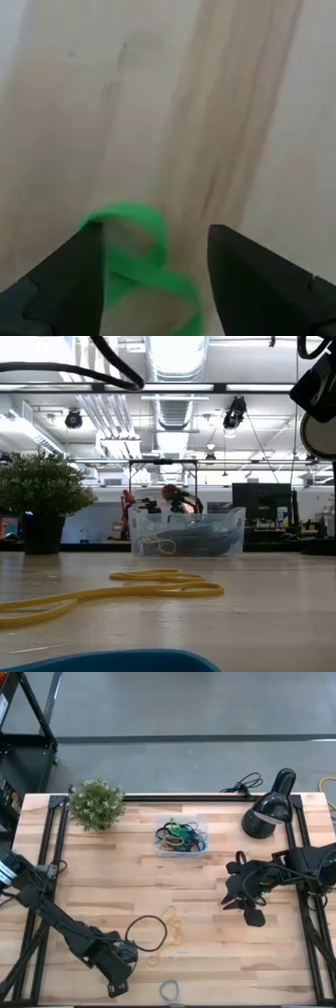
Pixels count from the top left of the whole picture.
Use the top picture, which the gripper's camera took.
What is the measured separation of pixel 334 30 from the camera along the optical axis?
134 millimetres

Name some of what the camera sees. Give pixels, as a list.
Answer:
- thin green rubber band (166,280)

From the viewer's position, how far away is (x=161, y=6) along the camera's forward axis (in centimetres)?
10.8

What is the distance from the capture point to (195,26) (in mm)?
113

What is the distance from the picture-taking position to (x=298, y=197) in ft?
0.451

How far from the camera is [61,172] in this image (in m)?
0.102

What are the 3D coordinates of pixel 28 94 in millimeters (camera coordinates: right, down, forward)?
(-34, -18, 96)

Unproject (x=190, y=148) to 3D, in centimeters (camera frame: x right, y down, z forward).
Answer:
(0.6, -0.6, 11.7)

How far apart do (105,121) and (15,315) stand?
59 mm

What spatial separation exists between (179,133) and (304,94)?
45 millimetres

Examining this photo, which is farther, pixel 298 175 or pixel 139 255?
pixel 298 175

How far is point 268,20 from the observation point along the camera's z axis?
4.84 inches

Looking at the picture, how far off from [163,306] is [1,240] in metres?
0.052

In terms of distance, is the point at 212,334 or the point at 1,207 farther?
the point at 212,334

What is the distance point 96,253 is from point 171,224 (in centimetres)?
3.5

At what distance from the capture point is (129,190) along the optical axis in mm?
111

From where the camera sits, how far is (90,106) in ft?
0.339

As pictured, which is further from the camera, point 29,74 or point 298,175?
point 298,175
